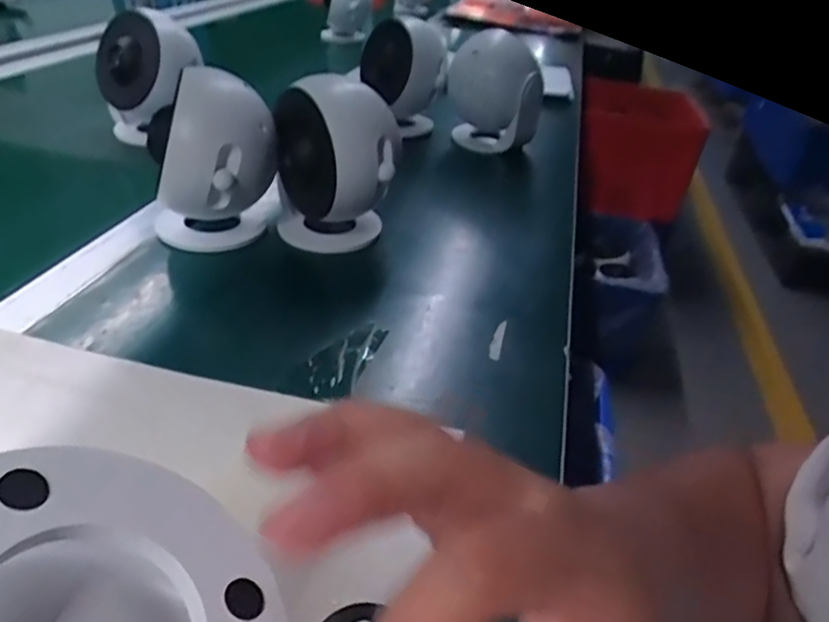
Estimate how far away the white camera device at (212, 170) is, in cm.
47.9
